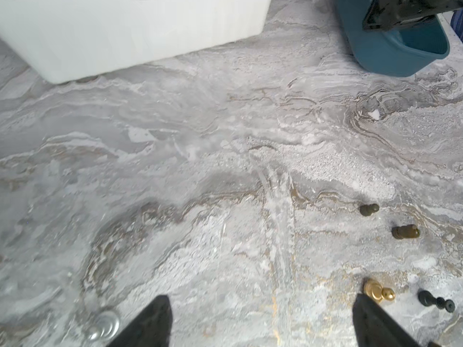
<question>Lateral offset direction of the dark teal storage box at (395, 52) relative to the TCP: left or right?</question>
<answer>right</answer>
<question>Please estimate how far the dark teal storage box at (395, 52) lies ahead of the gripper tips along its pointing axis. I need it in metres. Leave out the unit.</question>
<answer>0.325</answer>
